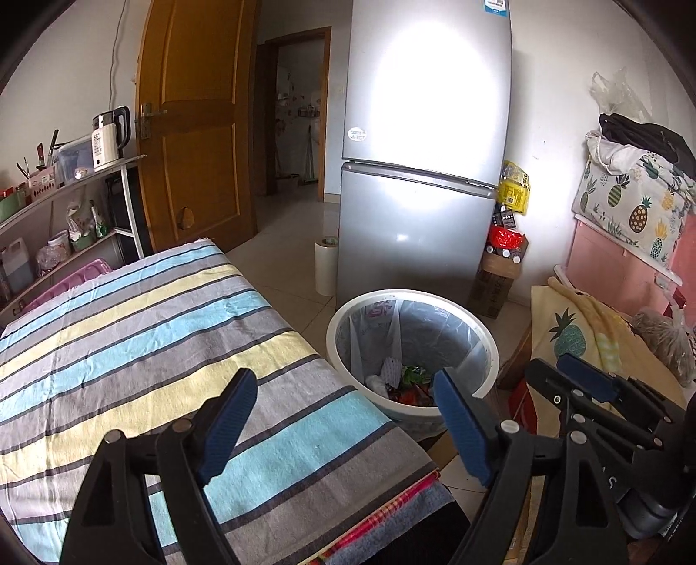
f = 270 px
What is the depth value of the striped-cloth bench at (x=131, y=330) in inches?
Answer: 10.5
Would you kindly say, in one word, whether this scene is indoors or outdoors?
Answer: Indoors
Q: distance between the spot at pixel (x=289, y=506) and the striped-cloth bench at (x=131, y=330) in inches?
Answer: 11.4
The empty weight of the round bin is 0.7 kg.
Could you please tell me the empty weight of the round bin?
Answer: 0.7 kg
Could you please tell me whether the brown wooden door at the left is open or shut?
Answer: The brown wooden door is open.
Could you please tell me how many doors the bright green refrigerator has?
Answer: The refrigerator is actually silver rather than green, and it has two doors.
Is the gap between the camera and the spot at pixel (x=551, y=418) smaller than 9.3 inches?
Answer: no
